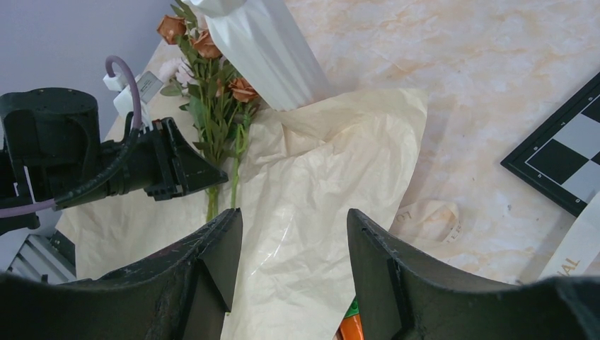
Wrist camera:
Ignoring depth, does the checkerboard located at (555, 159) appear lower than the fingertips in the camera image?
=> No.
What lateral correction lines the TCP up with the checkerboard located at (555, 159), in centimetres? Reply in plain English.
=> The arm's lateral step to align the jaws with the checkerboard located at (555, 159) is 25.3 centimetres to the right.
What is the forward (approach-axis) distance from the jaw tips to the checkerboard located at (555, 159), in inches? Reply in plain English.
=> The along-axis distance from the fingertips to the checkerboard located at (555, 159) works out to 4.7 inches.
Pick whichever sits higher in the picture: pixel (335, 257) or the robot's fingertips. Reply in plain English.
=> The robot's fingertips are higher in the picture.
